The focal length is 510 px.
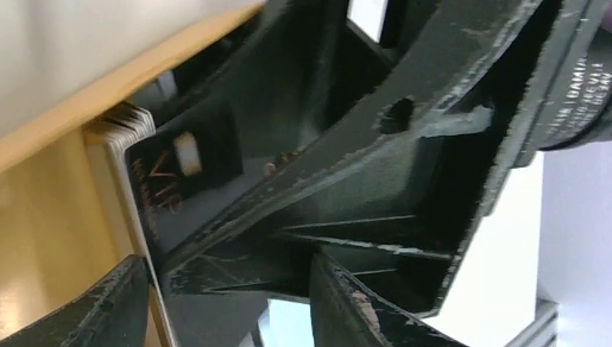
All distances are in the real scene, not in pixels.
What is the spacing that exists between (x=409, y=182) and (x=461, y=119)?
2.8 centimetres

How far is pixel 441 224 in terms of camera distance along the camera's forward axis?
0.143 meters

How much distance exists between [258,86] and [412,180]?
6.2 cm

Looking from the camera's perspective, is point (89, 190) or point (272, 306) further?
point (272, 306)

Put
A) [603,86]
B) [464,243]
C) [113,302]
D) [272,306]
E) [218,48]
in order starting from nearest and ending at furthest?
[113,302]
[464,243]
[603,86]
[218,48]
[272,306]

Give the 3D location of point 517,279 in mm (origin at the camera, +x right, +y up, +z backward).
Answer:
(217, -111, -561)

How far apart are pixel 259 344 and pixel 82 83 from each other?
0.481ft

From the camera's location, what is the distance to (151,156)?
142 mm

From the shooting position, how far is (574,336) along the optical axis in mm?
678

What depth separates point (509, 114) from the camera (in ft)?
0.394

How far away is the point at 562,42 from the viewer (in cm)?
11.2

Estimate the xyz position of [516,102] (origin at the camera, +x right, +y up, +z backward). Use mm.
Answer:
(45, 15, -118)

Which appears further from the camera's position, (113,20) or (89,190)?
(113,20)

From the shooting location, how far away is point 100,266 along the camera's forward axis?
0.174m

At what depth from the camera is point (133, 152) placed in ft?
0.452

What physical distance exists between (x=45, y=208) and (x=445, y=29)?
13.3cm

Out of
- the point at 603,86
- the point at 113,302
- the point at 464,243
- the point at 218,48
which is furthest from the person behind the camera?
the point at 218,48

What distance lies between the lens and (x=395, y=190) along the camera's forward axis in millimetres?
143

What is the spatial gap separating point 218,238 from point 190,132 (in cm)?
3.8

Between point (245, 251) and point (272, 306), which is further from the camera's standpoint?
point (272, 306)

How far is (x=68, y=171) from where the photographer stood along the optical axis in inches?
6.44

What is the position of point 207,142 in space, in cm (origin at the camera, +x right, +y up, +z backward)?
(-3.1, 1.0, -15.8)

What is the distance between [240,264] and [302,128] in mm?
65
